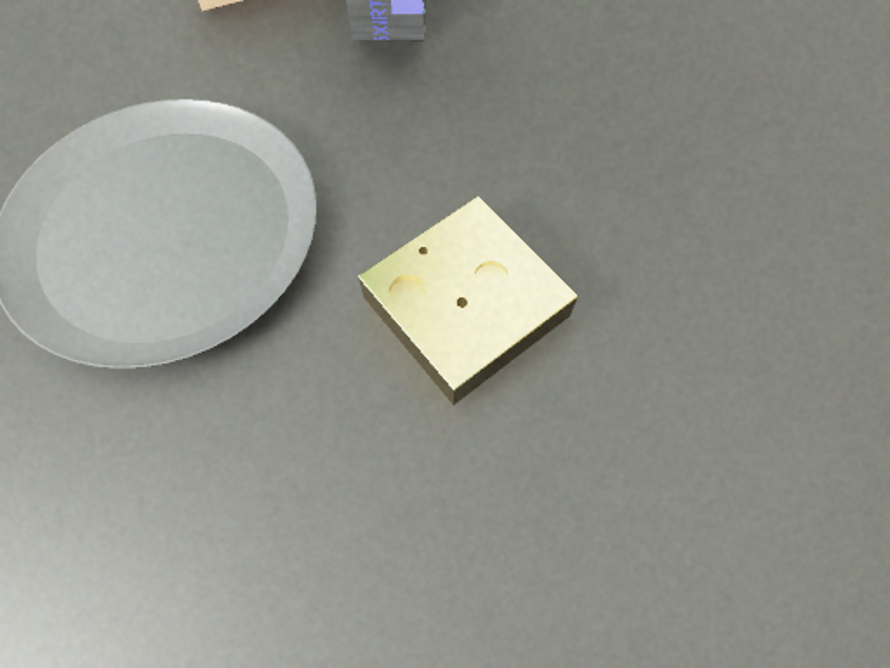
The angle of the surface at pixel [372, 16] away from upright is 0 degrees.
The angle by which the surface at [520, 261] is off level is 0 degrees.
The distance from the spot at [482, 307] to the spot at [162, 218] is 20.7 centimetres.
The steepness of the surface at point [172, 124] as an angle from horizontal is 28 degrees.
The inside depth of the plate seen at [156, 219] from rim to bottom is 1.1 centimetres.
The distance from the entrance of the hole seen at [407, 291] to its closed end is 0.6 centimetres.
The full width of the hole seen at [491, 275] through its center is 1.9 centimetres.
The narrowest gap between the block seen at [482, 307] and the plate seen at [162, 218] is 3.7 centimetres.
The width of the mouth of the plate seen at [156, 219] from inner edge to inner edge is 18.6 centimetres.
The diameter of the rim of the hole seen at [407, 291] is 2.1 centimetres.
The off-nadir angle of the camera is 24 degrees.
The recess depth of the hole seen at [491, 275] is 0.4 centimetres.
